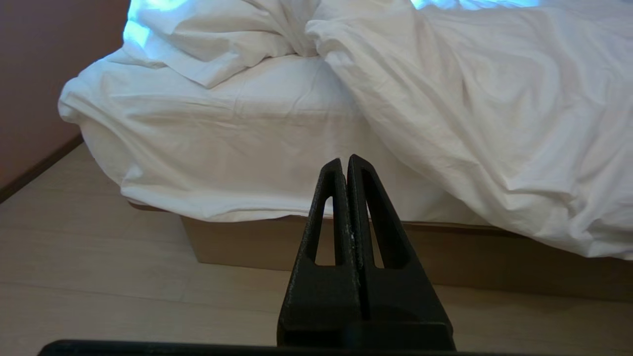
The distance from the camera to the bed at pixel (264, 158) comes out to 0.619 metres.
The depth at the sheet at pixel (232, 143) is 0.612 metres.
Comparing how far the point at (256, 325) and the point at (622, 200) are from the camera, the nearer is the point at (622, 200).
